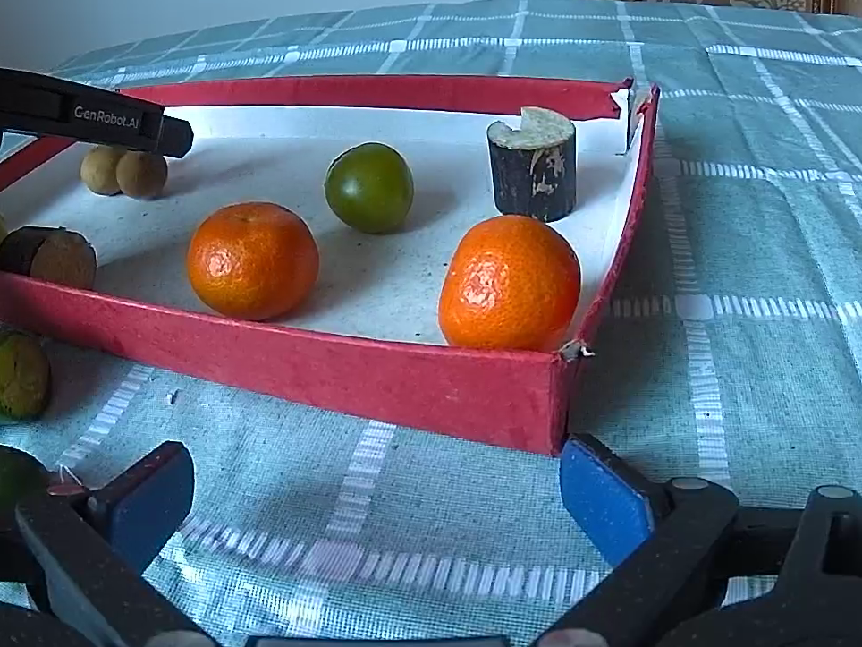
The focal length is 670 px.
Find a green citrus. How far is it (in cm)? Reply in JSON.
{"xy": [369, 188], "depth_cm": 25.2}
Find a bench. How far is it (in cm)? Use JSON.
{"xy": [832, 251], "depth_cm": 21.5}
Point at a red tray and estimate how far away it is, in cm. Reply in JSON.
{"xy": [385, 376], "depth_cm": 16.6}
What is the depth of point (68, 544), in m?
0.073
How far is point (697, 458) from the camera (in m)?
0.155
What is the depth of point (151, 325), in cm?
19.3
